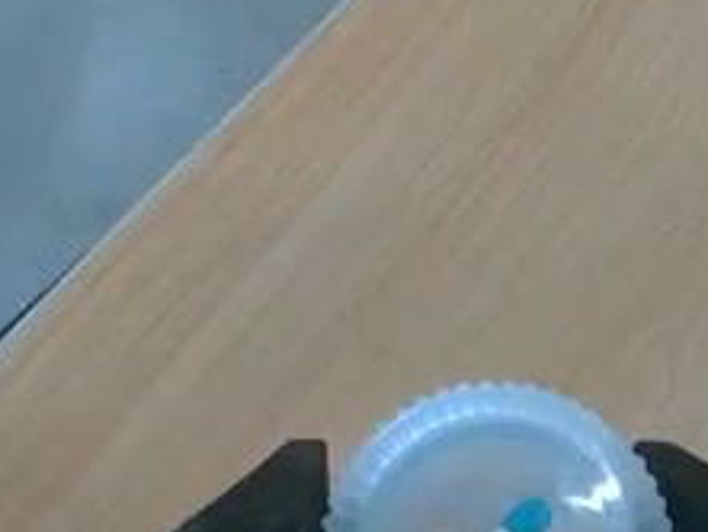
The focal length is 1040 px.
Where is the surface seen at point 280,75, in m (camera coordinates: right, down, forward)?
(-0.011, -0.030, 0.167)

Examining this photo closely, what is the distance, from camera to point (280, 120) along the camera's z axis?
16.4cm

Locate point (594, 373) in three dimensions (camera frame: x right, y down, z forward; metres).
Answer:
(0.035, 0.016, 0.147)

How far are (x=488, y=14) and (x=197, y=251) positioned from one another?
0.195ft

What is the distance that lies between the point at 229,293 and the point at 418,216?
31 mm

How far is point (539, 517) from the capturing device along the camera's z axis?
3.70 inches

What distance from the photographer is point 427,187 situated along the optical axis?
0.159 meters

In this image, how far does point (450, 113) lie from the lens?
0.531 ft

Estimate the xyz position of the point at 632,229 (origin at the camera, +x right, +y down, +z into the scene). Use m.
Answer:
(0.042, -0.005, 0.153)

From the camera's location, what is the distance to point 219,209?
6.30 inches

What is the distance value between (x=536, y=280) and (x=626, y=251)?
0.014m

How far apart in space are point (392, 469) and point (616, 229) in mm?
72

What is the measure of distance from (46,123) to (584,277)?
105.2 centimetres

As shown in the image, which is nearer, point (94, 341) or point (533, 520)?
point (533, 520)

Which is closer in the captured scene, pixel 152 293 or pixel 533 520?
pixel 533 520

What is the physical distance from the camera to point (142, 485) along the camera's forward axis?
0.149 m

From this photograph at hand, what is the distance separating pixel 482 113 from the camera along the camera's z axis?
16.1 cm

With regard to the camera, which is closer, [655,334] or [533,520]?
[533,520]

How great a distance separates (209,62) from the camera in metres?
1.134

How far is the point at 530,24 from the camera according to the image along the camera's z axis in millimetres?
165

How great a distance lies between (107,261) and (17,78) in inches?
41.72
